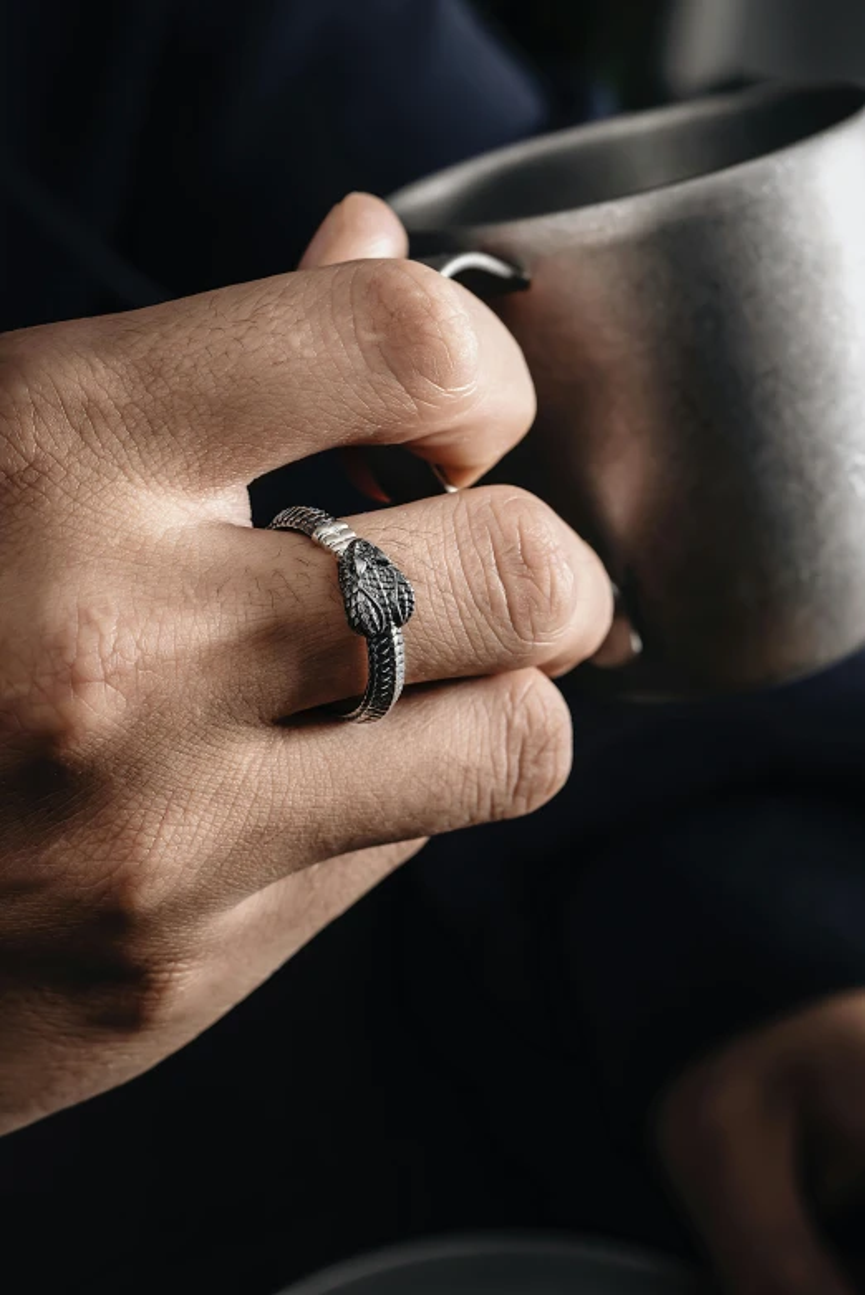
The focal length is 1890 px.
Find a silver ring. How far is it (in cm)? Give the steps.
Position in the image: (363, 605)
Opposite edges: (320, 509), (398, 699)
Span in the image = √((398 - 320)² + (699 - 509)²) = 205 px
True span ≈ 2.2 cm
Distance from the camera = focal length × true span / span in the image = 1890 × 2.2 / 205 = 20.3 cm
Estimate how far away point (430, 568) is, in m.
0.213
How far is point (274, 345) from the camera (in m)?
0.206
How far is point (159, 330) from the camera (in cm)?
20.8
